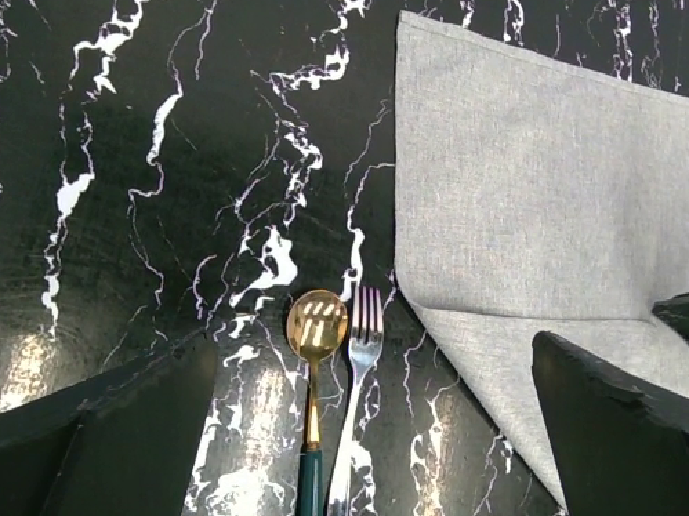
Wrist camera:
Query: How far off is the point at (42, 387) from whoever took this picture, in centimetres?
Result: About 30.3 cm from the camera.
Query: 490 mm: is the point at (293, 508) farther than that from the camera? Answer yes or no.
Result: No.
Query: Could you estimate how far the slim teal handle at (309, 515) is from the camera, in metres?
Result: About 0.338 m from the camera.
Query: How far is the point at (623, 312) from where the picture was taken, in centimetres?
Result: It's roughly 46.3 cm from the lens.
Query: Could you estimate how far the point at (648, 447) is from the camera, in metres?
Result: Roughly 0.082 m.
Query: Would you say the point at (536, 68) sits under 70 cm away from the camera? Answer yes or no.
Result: Yes.
